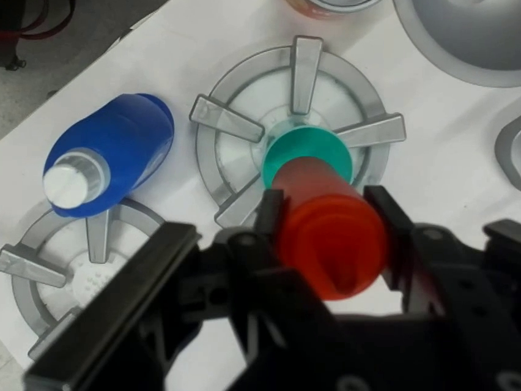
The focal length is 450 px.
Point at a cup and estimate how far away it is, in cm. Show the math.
Pixel: (304, 142)
Edge pixels: (263, 159), (350, 152)
Apparent size = √((350 - 263)² + (159 - 152)²) = 87 px
Actual size ≈ 4.5 cm
Depth = focal length · actual size / apparent size = 450 · 4.5 / 87 = 23.3 cm
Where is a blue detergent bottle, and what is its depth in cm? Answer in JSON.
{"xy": [119, 146], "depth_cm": 21.8}
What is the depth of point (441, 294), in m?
0.094
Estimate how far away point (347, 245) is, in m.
0.139
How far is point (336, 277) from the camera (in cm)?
13.9
